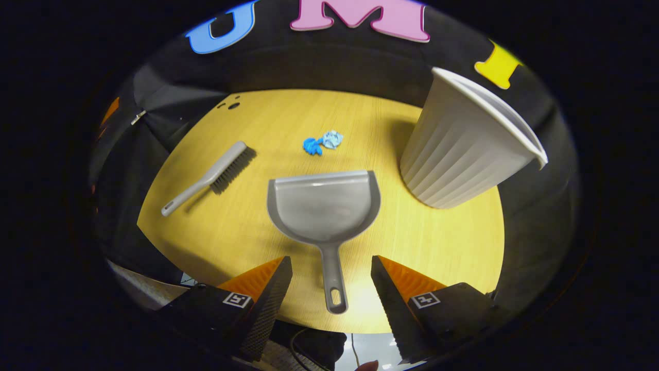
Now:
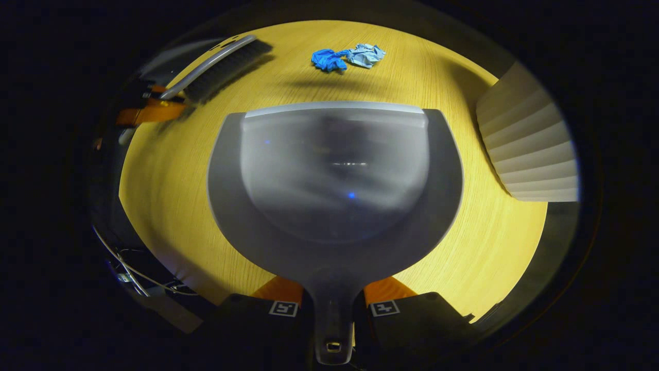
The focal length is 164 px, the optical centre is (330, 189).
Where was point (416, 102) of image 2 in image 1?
[361, 167]
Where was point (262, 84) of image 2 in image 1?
[274, 160]
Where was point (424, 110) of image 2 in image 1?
[367, 171]
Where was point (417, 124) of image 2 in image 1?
[361, 180]
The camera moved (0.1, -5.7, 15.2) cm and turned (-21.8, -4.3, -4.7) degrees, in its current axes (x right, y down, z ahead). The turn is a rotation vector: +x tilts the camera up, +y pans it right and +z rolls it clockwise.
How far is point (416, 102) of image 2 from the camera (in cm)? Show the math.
Same point in image 1: (361, 167)
Lens distortion: too large to triangulate
Depth by eye ≈ 15.2 cm
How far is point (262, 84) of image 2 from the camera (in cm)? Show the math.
Same point in image 1: (274, 160)
Lens distortion: too large to triangulate
Depth by eye ≈ 17.2 cm
